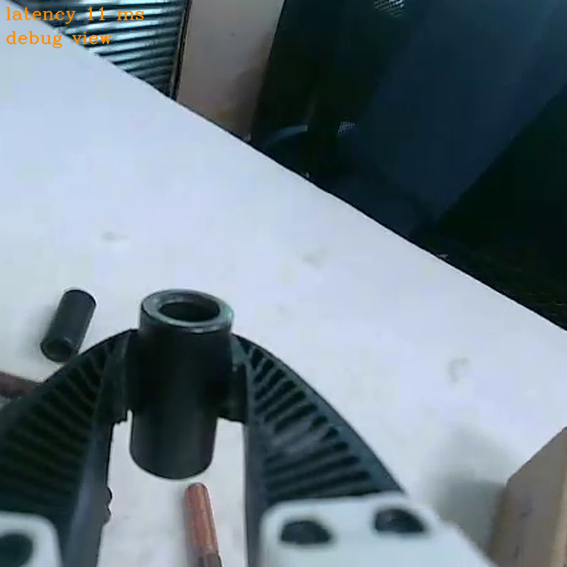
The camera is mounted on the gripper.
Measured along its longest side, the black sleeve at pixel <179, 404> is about 0.042 meters.
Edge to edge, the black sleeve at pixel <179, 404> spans 0.022 meters.
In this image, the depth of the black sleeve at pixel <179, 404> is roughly 0.120 meters.
